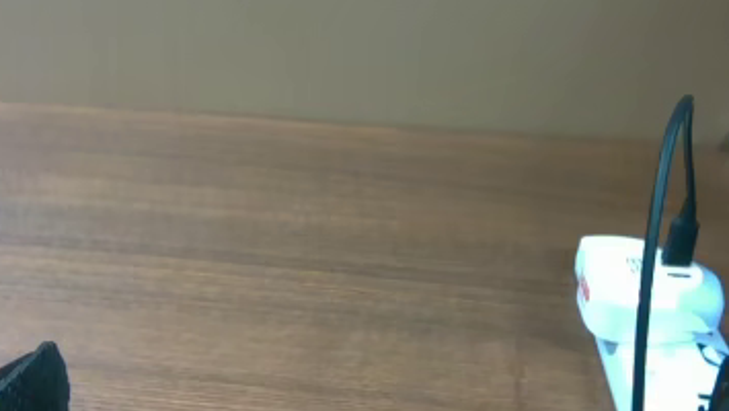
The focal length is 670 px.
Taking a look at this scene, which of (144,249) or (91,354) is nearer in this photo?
(91,354)

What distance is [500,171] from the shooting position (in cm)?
56.4

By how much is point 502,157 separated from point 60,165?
14.62 inches

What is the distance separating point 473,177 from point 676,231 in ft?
0.738

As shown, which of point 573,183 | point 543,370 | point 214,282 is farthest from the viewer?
point 573,183

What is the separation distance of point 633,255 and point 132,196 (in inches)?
14.02

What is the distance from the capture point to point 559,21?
22.96 inches

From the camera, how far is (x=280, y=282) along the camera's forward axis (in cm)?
42.6

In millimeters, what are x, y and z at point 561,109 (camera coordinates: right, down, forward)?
(190, -92, 627)

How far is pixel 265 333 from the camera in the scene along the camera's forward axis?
1.262 feet

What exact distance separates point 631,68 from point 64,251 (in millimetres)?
496

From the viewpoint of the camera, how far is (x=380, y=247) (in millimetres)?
461

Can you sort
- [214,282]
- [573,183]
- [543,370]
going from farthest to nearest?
[573,183] > [214,282] > [543,370]

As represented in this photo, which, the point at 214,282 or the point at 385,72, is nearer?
the point at 214,282

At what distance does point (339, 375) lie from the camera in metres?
0.360

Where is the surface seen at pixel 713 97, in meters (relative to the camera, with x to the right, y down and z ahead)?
(0.332, -0.102, 0.611)

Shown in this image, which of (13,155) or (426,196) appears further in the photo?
(13,155)

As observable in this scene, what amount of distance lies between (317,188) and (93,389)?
23.3cm

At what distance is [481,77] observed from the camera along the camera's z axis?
2.019 ft

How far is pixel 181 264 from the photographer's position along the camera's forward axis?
438 mm

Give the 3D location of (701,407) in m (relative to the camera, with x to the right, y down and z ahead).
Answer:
(0.156, 0.093, 0.310)

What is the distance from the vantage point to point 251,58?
62.1 cm

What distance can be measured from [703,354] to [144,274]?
1.063 ft
